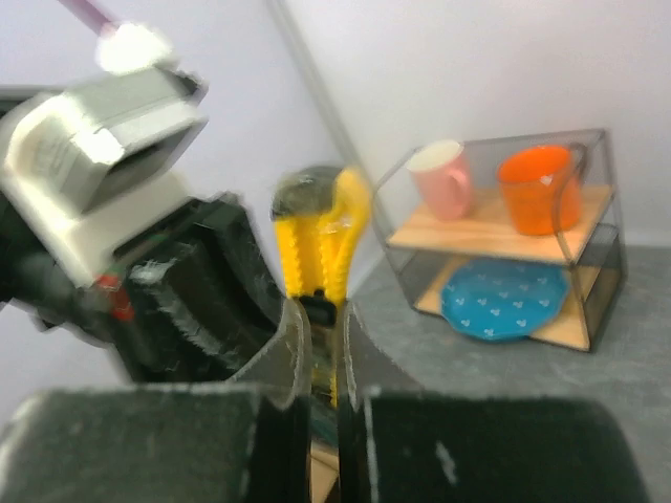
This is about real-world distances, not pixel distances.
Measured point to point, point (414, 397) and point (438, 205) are 61 cm apart.
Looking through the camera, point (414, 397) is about 3 cm away.
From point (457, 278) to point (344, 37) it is 49 cm.
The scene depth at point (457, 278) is 73 cm.
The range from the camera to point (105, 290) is 14 cm.
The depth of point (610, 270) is 59 cm.
